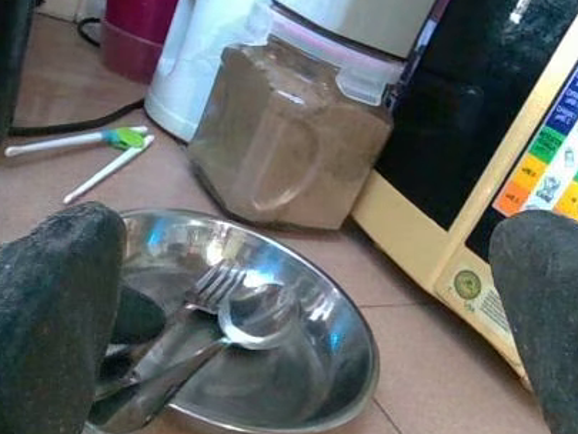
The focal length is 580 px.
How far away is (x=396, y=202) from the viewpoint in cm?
42.9

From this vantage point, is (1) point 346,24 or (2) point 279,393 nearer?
(2) point 279,393

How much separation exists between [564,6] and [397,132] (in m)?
0.139

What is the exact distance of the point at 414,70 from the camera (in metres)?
0.429

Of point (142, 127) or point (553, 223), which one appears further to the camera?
point (142, 127)

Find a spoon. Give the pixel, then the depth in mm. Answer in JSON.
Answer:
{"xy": [247, 320], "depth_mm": 304}

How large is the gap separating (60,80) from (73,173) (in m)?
0.177

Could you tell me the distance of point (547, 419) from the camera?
8.7 cm

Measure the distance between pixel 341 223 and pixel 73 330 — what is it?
38.4 centimetres

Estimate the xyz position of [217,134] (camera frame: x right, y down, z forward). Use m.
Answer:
(-0.054, -0.062, 0.430)

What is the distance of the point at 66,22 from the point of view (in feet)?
2.264

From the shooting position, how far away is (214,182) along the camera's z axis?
1.399 feet

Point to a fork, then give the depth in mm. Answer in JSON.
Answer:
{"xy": [194, 306], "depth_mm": 299}

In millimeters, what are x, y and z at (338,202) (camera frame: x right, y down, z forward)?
(37, -12, 436)

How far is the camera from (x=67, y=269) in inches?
2.96

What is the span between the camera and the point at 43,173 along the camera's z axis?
14.80 inches

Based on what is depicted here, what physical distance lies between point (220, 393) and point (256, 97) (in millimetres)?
210

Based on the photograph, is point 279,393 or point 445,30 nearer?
point 279,393

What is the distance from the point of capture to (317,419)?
262 millimetres
